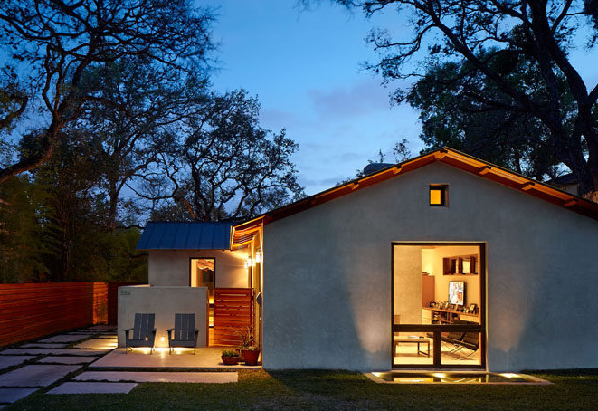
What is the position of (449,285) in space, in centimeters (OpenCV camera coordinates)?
(381, 203, 1553)

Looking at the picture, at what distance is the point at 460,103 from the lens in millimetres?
21610

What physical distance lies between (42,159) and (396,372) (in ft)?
29.5

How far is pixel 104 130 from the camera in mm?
23216

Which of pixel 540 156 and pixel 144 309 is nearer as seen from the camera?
pixel 144 309

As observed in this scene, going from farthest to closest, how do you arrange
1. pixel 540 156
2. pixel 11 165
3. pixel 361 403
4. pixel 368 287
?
pixel 540 156, pixel 11 165, pixel 368 287, pixel 361 403

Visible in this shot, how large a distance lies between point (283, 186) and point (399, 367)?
18.8 metres

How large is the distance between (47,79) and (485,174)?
9.42 meters

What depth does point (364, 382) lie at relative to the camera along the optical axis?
9.88 meters

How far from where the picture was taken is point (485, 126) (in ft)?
80.1

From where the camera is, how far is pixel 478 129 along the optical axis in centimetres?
2471

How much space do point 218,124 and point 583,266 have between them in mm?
19216

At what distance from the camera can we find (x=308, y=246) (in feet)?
36.9

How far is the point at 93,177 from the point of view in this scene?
2275cm

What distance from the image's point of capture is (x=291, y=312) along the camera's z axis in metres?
11.1

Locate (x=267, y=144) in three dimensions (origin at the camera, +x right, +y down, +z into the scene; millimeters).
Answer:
(-1479, -2858, 28814)

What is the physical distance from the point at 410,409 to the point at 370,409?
514 millimetres

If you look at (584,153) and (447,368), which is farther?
(584,153)

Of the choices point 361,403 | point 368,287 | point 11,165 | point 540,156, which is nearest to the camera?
point 361,403

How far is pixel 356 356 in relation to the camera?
1107cm

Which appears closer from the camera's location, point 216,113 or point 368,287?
point 368,287

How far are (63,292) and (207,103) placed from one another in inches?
451

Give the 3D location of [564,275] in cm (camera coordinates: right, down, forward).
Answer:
(492, 130, 1133)
